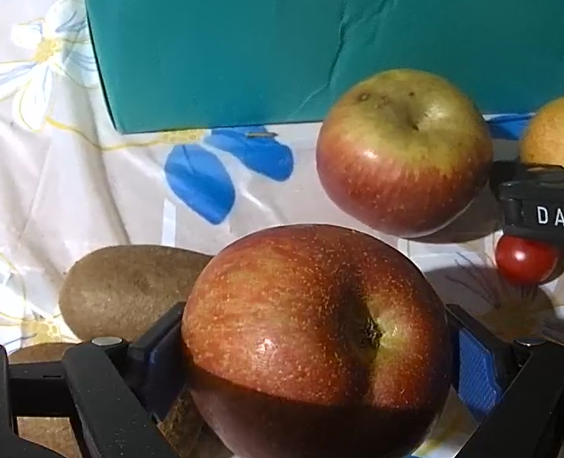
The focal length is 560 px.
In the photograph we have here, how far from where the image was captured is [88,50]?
299 millimetres

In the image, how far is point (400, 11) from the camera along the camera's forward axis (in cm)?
21.9

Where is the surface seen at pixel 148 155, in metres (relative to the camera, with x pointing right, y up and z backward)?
(-0.064, 0.034, -0.259)

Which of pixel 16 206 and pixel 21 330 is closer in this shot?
pixel 21 330

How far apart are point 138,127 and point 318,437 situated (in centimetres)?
19.9

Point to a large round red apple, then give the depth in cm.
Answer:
(318, 343), 10.3 cm

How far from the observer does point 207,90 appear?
9.73 inches

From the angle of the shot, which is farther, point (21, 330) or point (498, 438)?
point (21, 330)

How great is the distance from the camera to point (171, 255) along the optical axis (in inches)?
7.62

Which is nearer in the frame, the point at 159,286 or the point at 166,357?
the point at 166,357

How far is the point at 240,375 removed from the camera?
0.105 metres

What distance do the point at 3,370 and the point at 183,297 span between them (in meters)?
0.096

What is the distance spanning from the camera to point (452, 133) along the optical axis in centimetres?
19.9

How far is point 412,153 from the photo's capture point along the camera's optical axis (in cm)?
19.5

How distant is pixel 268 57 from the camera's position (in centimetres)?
23.4

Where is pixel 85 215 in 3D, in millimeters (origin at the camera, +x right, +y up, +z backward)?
(-87, 5, -237)

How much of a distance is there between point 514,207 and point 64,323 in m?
0.175

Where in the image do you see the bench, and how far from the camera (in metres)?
(136, 179), 0.252 metres

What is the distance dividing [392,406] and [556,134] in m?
0.167
